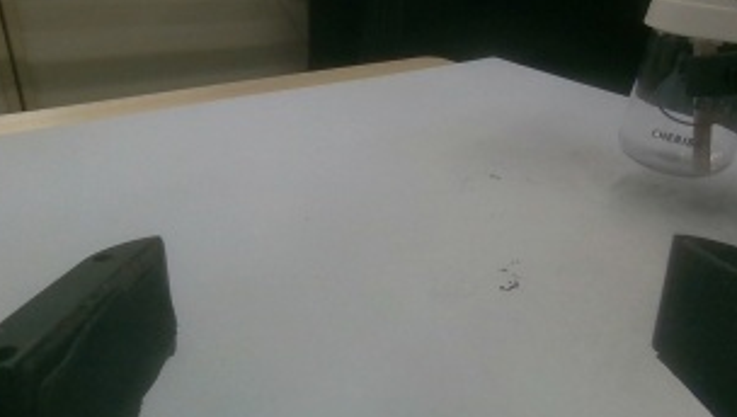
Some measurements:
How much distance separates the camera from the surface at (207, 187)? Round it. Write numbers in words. thirty-two centimetres
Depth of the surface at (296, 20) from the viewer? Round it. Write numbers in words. one hundred eighty centimetres
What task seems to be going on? Handling a clear container
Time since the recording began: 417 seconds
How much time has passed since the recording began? 417 seconds
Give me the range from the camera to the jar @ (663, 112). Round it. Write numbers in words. thirty-three centimetres
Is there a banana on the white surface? No, there is no banana in view.
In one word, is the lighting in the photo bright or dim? Dim
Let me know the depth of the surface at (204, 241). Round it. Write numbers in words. twenty-seven centimetres
